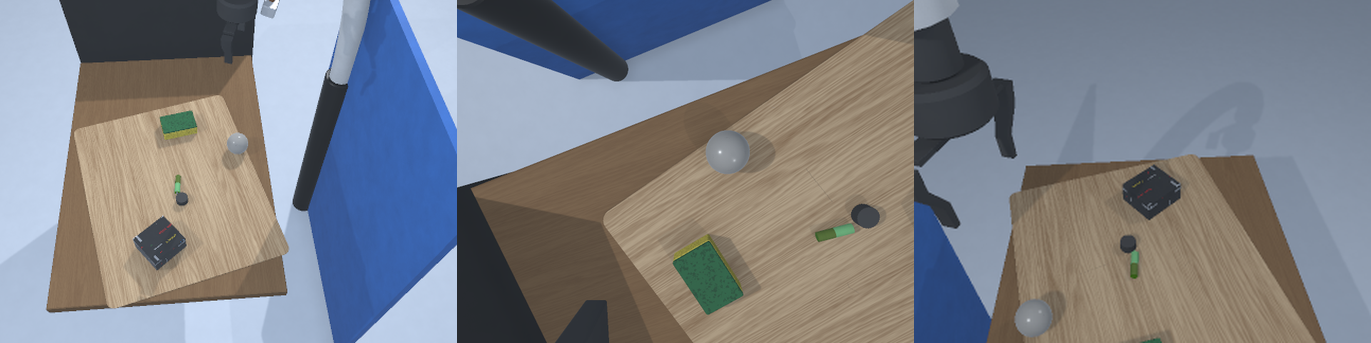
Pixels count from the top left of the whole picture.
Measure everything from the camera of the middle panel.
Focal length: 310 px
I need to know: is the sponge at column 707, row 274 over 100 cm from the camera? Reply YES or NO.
NO.

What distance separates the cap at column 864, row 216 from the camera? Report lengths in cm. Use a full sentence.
From where the picture was taken, the cap at column 864, row 216 is about 42.1 cm away.

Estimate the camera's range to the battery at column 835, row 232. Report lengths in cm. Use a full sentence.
The camera sees the battery at column 835, row 232 at a depth of 43.0 cm.

